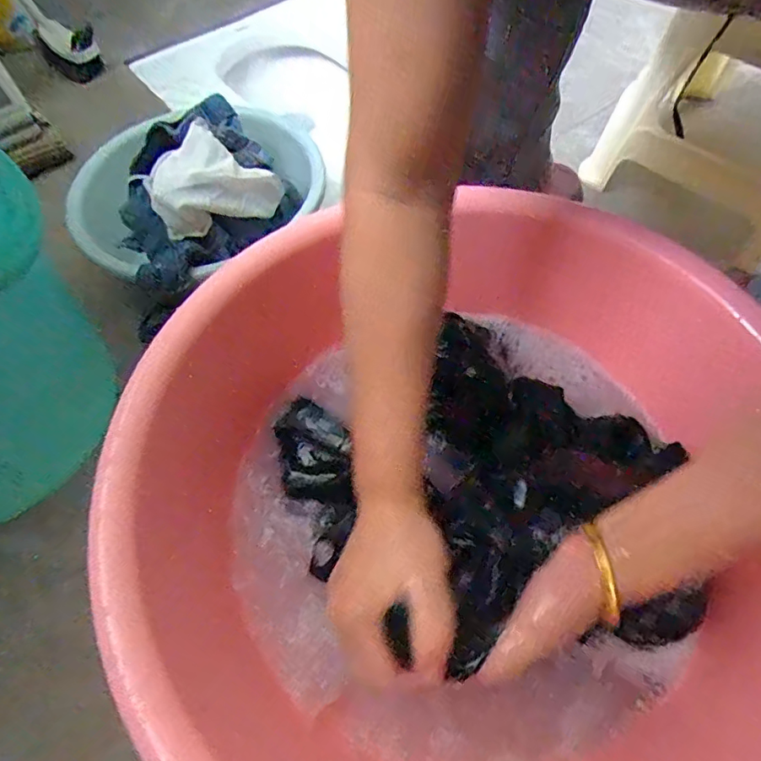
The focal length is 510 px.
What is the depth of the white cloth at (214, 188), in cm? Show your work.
Edges: (185, 134), (274, 214)
Real span ≈ 11.9 cm
Span in the image = √((274 - 185)² + (214 - 134)²) = 120 px
Distance = focal length · real span / span in the image = 510 · 11.9 / 120 = 50.6 cm
